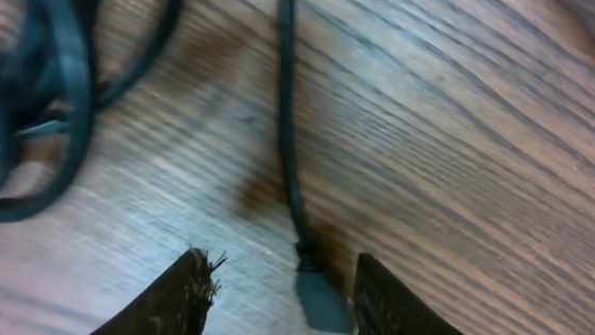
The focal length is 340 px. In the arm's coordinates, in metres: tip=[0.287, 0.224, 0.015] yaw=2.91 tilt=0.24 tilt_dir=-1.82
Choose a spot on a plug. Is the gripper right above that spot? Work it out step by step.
Plug: pixel (320, 298)
Where the gripper would land: (286, 231)
Error right in the image ≈ 0.012 m
Error up in the image ≈ -0.024 m
Image right, in the arm's axes = (cos(yaw), sin(yaw)) = (cos(2.91), sin(2.91)) = (-0.973, 0.230)
Image up, in the arm's axes = (-sin(yaw), cos(yaw)) = (-0.230, -0.973)
Move = error right * image right + error up * image up = 0.012 * (-0.973, 0.230) + (-0.024) * (-0.230, -0.973) = (-0.006, 0.026) m
Target = tip + move = (0.287, 0.224) + (-0.006, 0.026) = (0.281, 0.250) m
Length of the move = sqrt((-0.006)^2 + 0.026^2) = 0.027 m
Lined up (within 0.02 m)? 0.027 >= 0.02, so no
